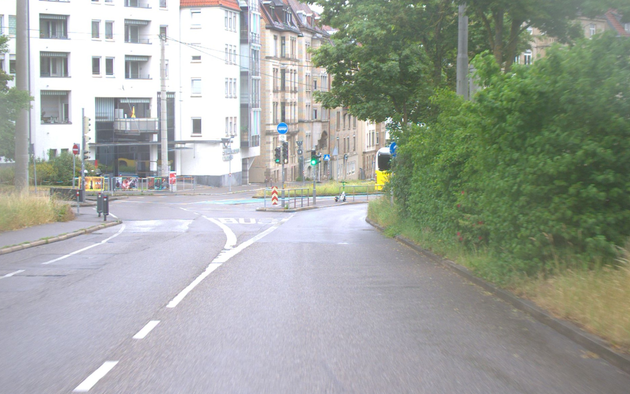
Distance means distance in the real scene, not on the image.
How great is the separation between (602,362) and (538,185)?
5.15 metres

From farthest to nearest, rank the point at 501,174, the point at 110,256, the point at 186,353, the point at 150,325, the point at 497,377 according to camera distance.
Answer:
1. the point at 110,256
2. the point at 501,174
3. the point at 150,325
4. the point at 186,353
5. the point at 497,377

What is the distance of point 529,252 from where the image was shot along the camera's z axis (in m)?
14.8

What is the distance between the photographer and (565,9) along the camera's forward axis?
69.5 ft

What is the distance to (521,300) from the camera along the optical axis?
14311 millimetres

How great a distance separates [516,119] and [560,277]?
2.50 meters

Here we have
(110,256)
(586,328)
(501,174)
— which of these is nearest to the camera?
(586,328)

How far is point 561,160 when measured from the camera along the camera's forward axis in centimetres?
1455

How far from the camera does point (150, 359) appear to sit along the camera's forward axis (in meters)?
10.3

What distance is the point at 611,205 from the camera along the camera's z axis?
14342 millimetres

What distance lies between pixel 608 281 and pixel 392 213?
2637 centimetres

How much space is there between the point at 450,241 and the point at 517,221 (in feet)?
26.9

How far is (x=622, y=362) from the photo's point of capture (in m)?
9.73

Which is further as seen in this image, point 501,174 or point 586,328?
point 501,174

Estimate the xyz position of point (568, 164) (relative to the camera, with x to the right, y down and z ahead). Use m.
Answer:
(3.15, -0.40, 14.27)

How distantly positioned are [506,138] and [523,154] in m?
0.34

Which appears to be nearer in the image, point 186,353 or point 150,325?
point 186,353

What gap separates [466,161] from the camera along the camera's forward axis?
22.6 m

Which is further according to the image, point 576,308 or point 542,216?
point 542,216

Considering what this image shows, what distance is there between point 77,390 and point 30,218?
2593 centimetres

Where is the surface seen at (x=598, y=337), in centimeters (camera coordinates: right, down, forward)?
(270, 132, 1092)

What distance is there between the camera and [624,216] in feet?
47.2

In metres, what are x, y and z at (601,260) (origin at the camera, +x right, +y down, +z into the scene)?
(3.51, 0.77, 14.03)
